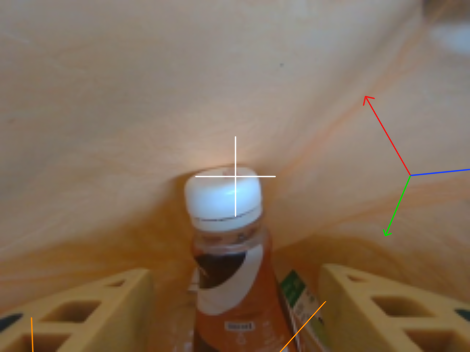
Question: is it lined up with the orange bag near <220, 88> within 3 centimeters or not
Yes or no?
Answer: no

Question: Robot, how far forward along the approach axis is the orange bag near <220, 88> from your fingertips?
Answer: 1.8 centimeters

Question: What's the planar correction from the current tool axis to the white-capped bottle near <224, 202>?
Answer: left: 0.4 centimeters, then up: 2.0 centimeters

